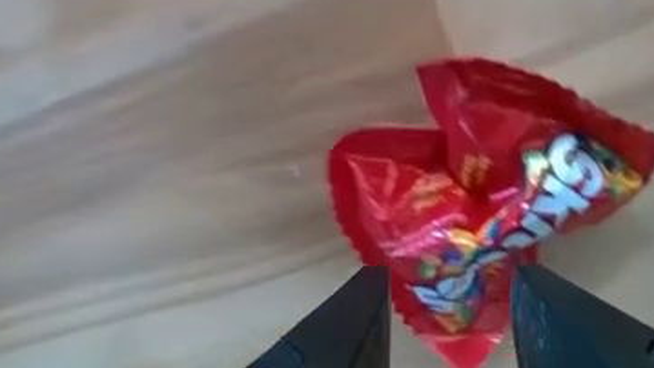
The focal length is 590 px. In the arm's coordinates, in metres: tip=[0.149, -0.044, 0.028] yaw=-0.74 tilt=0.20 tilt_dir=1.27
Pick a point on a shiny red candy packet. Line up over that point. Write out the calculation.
Shiny red candy packet: pixel (454, 194)
Going straight down, the gripper lands at: (460, 251)
Error right in the image ≈ -0.002 m
Error up in the image ≈ 0.012 m
Image right, in the arm's axes = (cos(yaw), sin(yaw)) = (cos(-0.74), sin(-0.74)) = (0.738, -0.674)
Image up, in the arm's axes = (-sin(yaw), cos(yaw)) = (0.674, 0.738)
Move = error right × image right + error up × image up = -0.002 × (0.738, -0.674) + 0.012 × (0.674, 0.738) = (0.007, 0.010) m
Target = tip + move = (0.149, -0.044) + (0.007, 0.010) = (0.156, -0.034) m
Length of the move = √(0.007² + 0.010²) = 0.012 m
Lined up before moving (within 0.02 m)? 0.012 < 0.02, so yes
